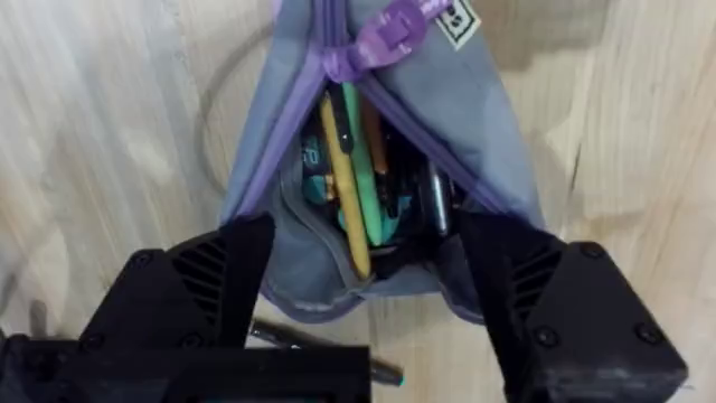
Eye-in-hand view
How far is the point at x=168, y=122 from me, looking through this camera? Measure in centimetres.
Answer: Around 25.6 cm.
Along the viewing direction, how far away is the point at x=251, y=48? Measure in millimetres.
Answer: Around 233 mm.
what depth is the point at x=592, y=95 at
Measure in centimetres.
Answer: Around 23.0 cm.
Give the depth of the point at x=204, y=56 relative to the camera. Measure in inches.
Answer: Around 9.3 in.
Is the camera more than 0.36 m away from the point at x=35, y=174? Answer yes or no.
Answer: No.
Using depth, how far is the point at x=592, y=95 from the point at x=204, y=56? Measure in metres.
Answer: Around 0.222 m.
